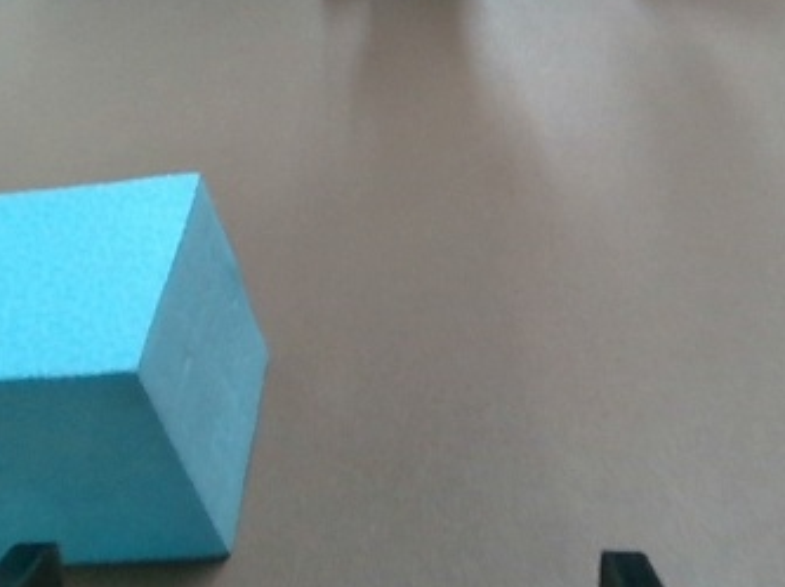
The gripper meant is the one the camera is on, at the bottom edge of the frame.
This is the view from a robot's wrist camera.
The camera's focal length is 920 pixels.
Measured along the approach axis, the fingertips are short of the block at (60, 368) by 7 millimetres.
In the eye-in-hand camera, the up/down gap between the gripper's aim and the block at (60, 368) is 35 millimetres up.
Relative to my fingers, the block at (60, 368) is on my left.
